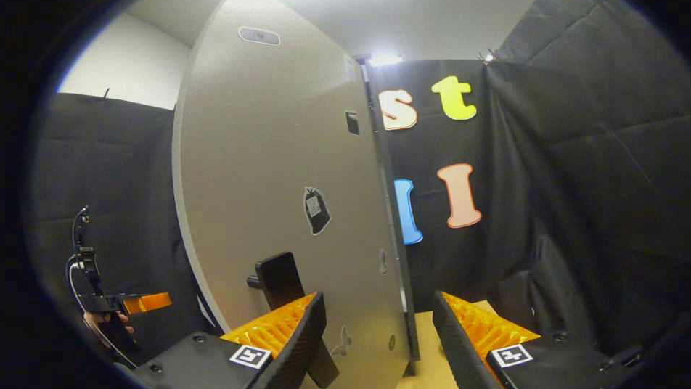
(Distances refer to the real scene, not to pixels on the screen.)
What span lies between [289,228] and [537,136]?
3.001 ft

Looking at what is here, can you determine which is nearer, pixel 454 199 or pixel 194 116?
pixel 194 116

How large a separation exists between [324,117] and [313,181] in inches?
3.81

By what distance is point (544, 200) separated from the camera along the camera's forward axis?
667 mm

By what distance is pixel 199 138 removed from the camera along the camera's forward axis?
0.12 meters

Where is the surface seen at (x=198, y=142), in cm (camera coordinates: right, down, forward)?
(-9.5, -3.7, 12.2)

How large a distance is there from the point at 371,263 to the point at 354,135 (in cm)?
21.7

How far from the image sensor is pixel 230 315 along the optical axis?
0.384 feet

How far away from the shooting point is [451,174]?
91.6 centimetres

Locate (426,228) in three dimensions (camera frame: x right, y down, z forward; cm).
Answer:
(34.0, 16.6, 92.3)

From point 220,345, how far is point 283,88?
23.3 centimetres

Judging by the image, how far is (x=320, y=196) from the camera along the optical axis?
23.9 cm

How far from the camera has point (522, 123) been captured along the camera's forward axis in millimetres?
701

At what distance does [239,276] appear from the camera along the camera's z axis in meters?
0.14

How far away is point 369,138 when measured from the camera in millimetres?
388

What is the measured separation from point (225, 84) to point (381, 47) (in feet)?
4.11

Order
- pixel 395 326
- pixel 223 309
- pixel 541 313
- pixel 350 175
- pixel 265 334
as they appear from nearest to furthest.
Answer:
pixel 265 334
pixel 223 309
pixel 350 175
pixel 395 326
pixel 541 313

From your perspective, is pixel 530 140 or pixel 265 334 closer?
pixel 265 334

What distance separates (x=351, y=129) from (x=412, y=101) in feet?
2.56

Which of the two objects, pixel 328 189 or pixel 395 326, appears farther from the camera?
pixel 395 326

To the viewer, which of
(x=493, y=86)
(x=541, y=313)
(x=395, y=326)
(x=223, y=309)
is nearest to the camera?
(x=223, y=309)

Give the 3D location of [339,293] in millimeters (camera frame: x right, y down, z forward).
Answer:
(-10, 124, 236)

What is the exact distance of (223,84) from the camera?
138mm
